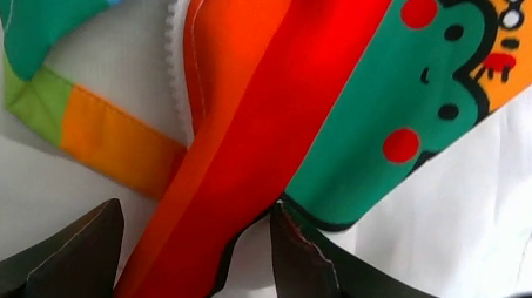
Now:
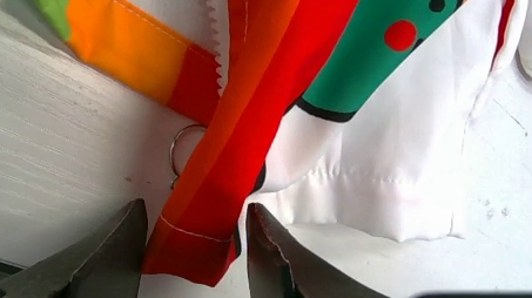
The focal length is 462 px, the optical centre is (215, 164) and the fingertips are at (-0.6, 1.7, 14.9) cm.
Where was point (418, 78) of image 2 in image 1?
[445, 188]
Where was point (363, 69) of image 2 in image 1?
[356, 182]
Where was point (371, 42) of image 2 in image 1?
[368, 151]
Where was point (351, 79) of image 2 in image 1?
[344, 189]
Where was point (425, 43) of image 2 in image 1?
[448, 152]
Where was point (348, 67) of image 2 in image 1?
[338, 178]
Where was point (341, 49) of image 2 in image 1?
[331, 158]
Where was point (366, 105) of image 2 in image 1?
[366, 219]
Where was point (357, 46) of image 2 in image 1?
[350, 155]
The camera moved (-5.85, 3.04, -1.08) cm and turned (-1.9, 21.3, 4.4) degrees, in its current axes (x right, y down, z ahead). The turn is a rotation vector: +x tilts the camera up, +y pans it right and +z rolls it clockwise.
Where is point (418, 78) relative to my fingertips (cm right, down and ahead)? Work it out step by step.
Match in image 1: (445, 188)
Lens distortion: small
With the camera's turn undone = (445, 188) rotated by (1.9, -21.3, -4.4) degrees = (257, 161)
Disparity in x = 257 - 418 = -161 px
Pixels from centre = 257 - 215 = 42 px
Depth = (focal length * move right - pixels from centre * move ahead) / disparity = (462 * (-5.85) - 42 * (-1.08)) / (-161) = (-2702.7 - (-45.36)) / (-161) = -2657.34 / (-161) = 16.5 cm
Right of the camera = (x - centre x) * depth / focal length = (418 - 215) * 16.5 / 462 = 7.2 cm
Down from the camera = (y - centre y) * depth / focal length = (78 - 164) * 16.5 / 462 = -3.1 cm
From the fingertips = (right, down, depth) - fingertips = (7.2, -3.1, 16.5) - (-0.6, 1.7, 14.9) = (7.8, -4.8, 1.6) cm
Is that point where the fingertips would close? no
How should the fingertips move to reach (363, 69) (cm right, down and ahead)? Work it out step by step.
Match in image 1: (356, 182)
Lens distortion: small
With the camera's turn undone = (356, 182) rotated by (1.9, -21.3, -4.4) degrees = (180, 162)
Disparity in x = 180 - 363 = -183 px
Pixels from centre = 180 - 215 = -35 px
Depth = (focal length * move right - pixels from centre * move ahead) / disparity = (462 * (-5.85) - (-35) * (-1.08)) / (-183) = (-2702.7 - 37.8) / (-183) = -2740.5 / (-183) = 15.0 cm
Right of the camera = (x - centre x) * depth / focal length = (363 - 215) * 15.0 / 462 = 4.8 cm
Down from the camera = (y - centre y) * depth / focal length = (69 - 164) * 15.0 / 462 = -3.1 cm
From the fingertips = (right, down, depth) - fingertips = (4.8, -3.1, 15.0) - (-0.6, 1.7, 14.9) = (5.4, -4.8, 0.1) cm
Is that point where the fingertips would close? no
